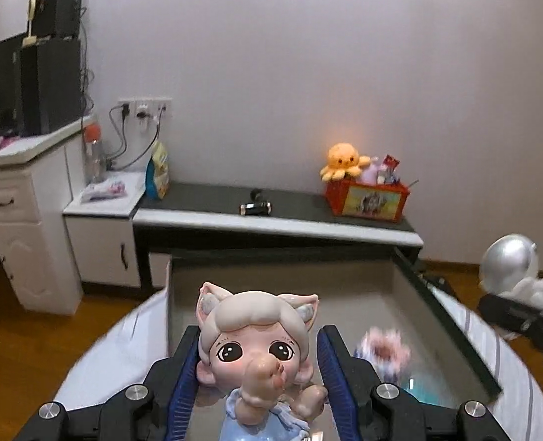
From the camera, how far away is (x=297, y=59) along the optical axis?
1154 millimetres

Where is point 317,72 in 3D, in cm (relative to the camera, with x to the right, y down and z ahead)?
(19.6, -63.2, 118.6)

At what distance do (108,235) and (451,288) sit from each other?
5.992 feet

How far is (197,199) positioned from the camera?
1.229m

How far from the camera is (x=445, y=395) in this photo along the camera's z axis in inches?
9.41

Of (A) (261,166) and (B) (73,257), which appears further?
(A) (261,166)

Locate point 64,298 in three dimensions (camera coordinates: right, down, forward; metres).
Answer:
(-0.837, 0.294, 1.003)

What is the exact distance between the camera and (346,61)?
1165 mm

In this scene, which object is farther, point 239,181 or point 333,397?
point 239,181

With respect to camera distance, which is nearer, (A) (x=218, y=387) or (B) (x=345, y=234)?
(A) (x=218, y=387)

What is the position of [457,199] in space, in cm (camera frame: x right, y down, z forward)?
(107.3, -14.7, 153.0)

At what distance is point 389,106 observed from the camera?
127.2cm

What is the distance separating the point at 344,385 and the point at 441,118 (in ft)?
5.187

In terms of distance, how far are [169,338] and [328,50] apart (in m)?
1.269

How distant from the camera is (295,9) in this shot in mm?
1043

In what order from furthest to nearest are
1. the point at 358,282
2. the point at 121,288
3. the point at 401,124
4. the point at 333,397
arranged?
1. the point at 401,124
2. the point at 121,288
3. the point at 358,282
4. the point at 333,397

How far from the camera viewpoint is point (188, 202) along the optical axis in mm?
1198

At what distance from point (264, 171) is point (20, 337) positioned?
51.90 inches

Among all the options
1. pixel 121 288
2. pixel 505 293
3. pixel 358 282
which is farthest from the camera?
pixel 121 288

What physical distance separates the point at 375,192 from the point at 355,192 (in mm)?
91

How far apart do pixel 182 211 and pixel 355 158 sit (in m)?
0.722

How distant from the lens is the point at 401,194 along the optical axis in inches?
48.82

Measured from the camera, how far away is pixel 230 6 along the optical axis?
3.340ft
